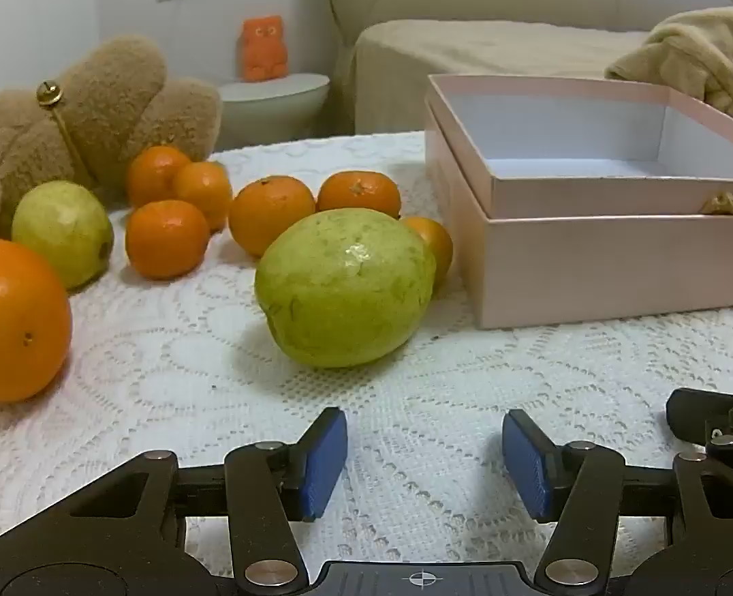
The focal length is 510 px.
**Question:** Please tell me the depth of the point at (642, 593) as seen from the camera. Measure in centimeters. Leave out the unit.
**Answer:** 5.0

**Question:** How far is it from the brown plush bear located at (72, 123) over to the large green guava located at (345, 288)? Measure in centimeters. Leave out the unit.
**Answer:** 25.4

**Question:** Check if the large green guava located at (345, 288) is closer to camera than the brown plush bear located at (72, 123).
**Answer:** yes

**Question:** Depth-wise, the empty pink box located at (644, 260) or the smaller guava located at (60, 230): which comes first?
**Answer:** empty pink box

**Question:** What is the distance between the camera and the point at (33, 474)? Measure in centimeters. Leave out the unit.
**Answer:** 15.6

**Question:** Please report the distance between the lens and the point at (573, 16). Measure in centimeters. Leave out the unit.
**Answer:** 144.1

